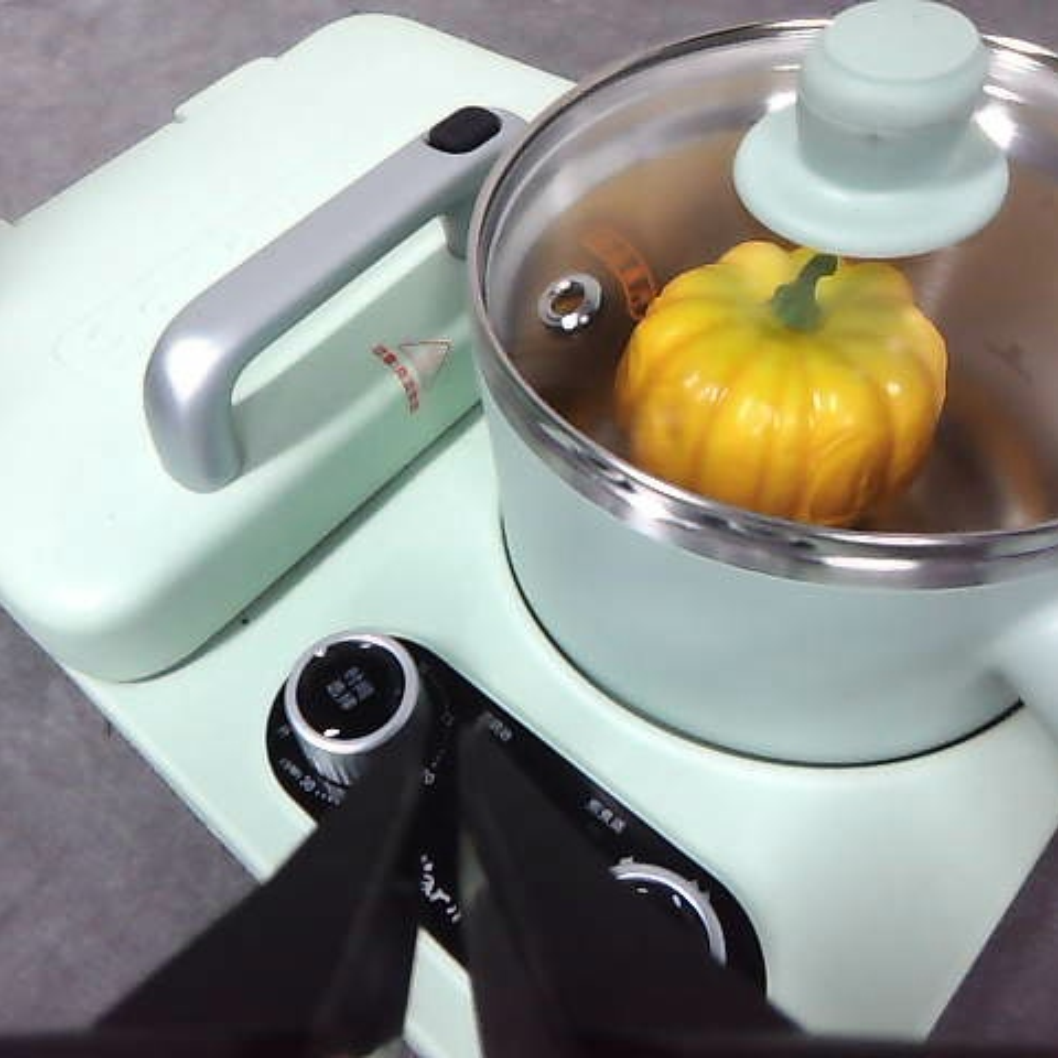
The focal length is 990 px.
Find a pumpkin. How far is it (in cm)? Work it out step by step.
Location: (783, 386)
Edge pixels: (626, 348), (939, 414)
Size in pixels = √((939 − 626)² + (414 − 348)²) = 320 px
Real size ≈ 7.7 cm
Depth = focal length × real size / size in pixels = 990 × 7.7 / 320 = 23.8 cm
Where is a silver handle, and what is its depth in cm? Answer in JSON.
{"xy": [292, 298], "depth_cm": 24.9}
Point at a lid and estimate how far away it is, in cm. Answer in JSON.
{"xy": [900, 71], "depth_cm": 17.0}
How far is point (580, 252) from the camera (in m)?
0.256
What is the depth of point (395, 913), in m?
0.096
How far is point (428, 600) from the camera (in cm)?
27.4
